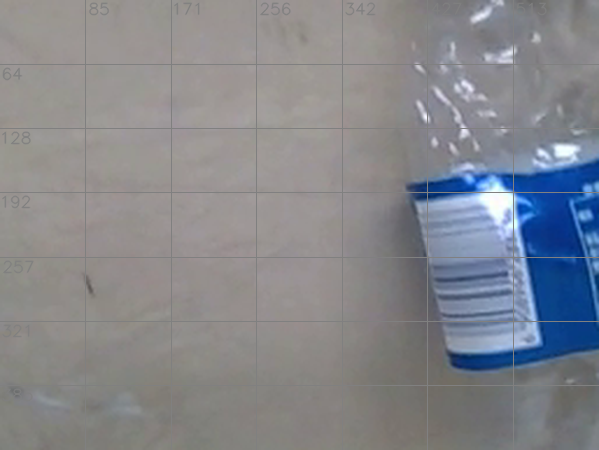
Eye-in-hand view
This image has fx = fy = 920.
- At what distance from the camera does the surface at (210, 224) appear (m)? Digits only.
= 0.211
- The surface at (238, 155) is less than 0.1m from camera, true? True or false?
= False.
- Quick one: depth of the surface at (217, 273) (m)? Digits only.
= 0.213
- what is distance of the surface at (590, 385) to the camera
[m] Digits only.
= 0.188
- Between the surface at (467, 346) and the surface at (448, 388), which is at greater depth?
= surface at (448, 388)
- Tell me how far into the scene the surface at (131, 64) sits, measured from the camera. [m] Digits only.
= 0.203
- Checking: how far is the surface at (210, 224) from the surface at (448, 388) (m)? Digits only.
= 0.072
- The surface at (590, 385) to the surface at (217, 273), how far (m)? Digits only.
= 0.086
